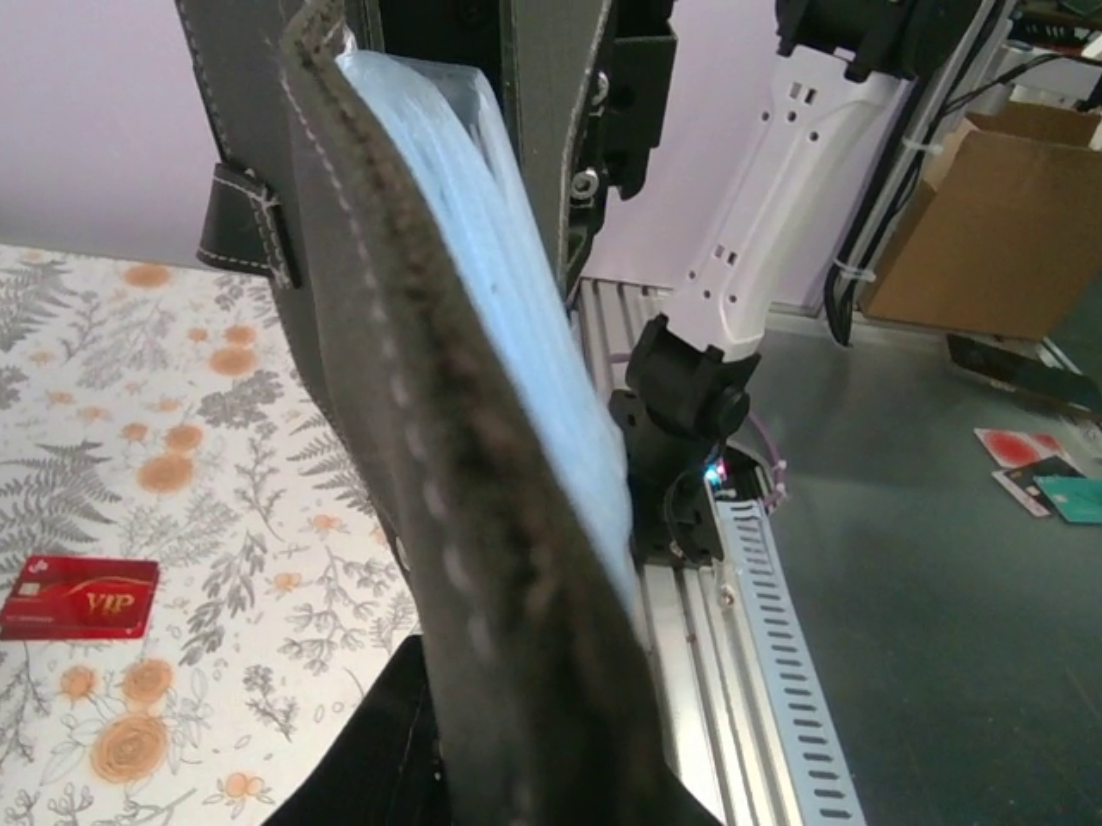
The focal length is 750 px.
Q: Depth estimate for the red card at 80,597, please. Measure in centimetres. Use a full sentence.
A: The red card at 80,597 is at a depth of 48.1 cm.
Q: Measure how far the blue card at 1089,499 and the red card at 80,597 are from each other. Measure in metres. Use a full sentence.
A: Between the blue card at 1089,499 and the red card at 80,597, the distance is 0.849 m.
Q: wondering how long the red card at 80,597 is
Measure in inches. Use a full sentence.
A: The true length of the red card at 80,597, not its pixel size, is 3.5 in.
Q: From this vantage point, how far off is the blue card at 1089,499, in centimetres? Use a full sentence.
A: The z-distance from the camera to the blue card at 1089,499 is 68.2 cm.
